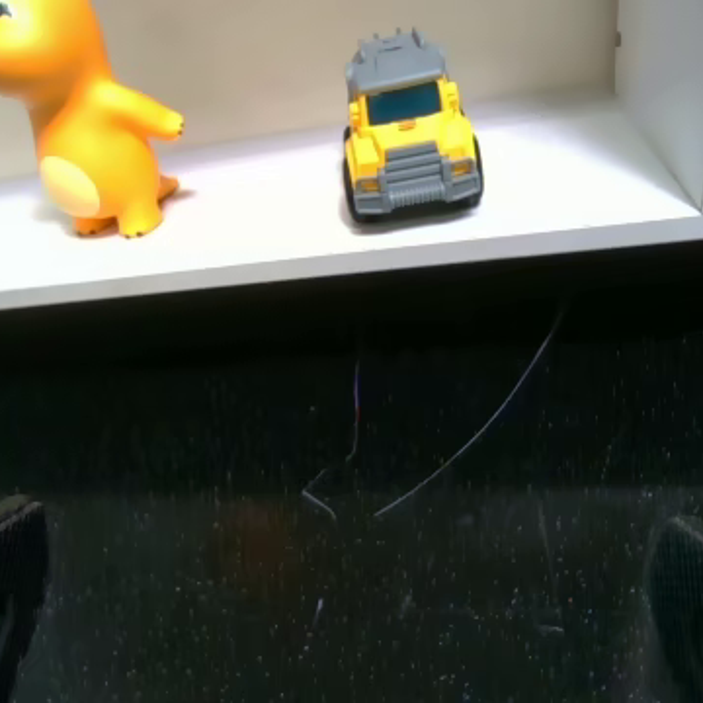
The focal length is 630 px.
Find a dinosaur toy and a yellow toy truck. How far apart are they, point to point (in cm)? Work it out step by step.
Dinosaur toy: pixel (32, 55), depth ≈ 29.2 cm
Yellow toy truck: pixel (411, 143), depth ≈ 27.4 cm
Offset in the image plane ≈ 18.0 cm
Depth offset = 29.2 − 27.4 = 1.8 cm
Straight-line distance = √(offset in the image plane² + depth offset²) = √(18.0² + 1.8²) = 18.1 cm
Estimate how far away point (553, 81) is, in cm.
41.7
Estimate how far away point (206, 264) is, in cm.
31.6
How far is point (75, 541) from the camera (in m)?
0.31
